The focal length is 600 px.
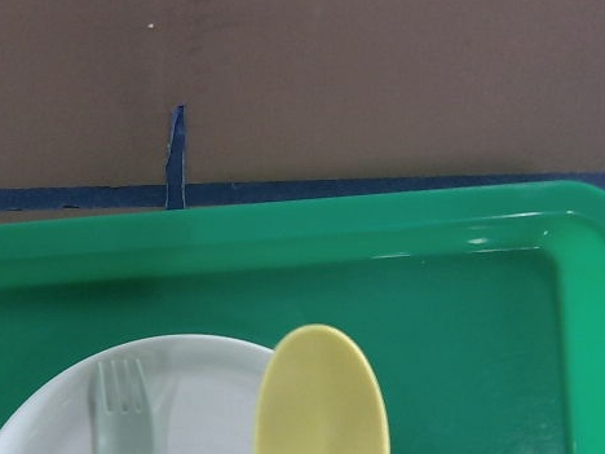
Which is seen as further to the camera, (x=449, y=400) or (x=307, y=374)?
(x=449, y=400)

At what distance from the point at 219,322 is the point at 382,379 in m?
0.077

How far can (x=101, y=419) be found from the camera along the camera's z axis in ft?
0.808

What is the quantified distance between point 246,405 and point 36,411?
8.7 cm

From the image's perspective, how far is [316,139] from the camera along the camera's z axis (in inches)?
10.84

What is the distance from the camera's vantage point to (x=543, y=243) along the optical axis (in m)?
0.271

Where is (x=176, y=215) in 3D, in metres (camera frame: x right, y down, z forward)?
(-0.050, -0.005, 0.236)

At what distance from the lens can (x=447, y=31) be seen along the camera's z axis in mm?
283

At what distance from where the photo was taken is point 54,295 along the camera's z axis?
26.0cm

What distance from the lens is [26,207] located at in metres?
0.264

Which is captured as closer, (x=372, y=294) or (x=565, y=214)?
(x=565, y=214)

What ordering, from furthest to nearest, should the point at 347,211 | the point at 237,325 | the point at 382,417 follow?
the point at 237,325 > the point at 347,211 > the point at 382,417

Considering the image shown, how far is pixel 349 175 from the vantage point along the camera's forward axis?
0.275m

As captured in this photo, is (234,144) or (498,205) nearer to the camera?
(498,205)

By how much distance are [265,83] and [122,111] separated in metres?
0.066

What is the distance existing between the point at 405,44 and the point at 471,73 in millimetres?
33

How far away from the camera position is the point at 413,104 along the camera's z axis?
0.917 ft

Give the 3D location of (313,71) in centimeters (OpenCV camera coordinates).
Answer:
(0.5, -7.0, 27.8)

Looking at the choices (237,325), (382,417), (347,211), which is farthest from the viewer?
(237,325)

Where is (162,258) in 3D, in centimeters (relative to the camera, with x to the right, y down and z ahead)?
(-5.8, 1.3, 24.6)

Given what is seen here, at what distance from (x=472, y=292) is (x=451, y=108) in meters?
0.084

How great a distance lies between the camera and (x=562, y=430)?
0.268m

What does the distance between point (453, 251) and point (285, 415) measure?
0.482 ft
